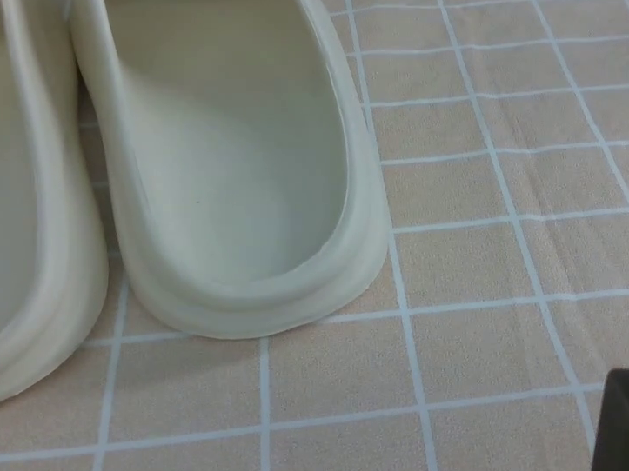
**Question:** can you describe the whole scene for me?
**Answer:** two smooth, off-white slippers sit side by side at the left, with the left one cut off by the edge of the photo. they rest on a beige surface with a pale grid pattern, slightly wrinkled like fabric. a dark shape, likely part of the gripper, pokes in at the lower right.

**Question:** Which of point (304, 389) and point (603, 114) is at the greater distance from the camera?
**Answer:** point (603, 114)

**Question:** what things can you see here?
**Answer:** two cream slippers, a checked cloth

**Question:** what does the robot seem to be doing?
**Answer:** it's hard to tell from one photo, but it may be about to handle one of the pale items on the left.

